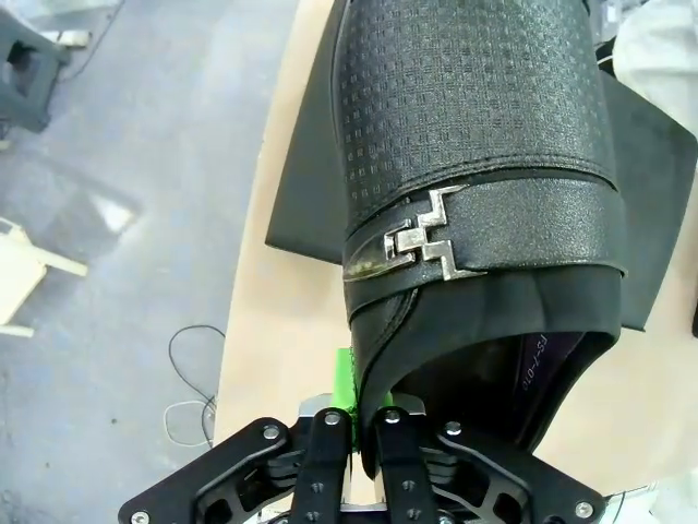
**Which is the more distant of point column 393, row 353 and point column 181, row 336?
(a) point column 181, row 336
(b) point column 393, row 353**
(a) point column 181, row 336

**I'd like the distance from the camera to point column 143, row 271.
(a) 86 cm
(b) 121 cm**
(b) 121 cm

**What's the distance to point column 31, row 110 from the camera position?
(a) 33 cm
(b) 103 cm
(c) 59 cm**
(b) 103 cm

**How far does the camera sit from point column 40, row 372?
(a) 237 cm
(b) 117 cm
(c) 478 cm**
(b) 117 cm

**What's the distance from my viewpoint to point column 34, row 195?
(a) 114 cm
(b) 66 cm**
(a) 114 cm

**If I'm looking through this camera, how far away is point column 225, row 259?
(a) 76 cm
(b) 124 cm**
(b) 124 cm

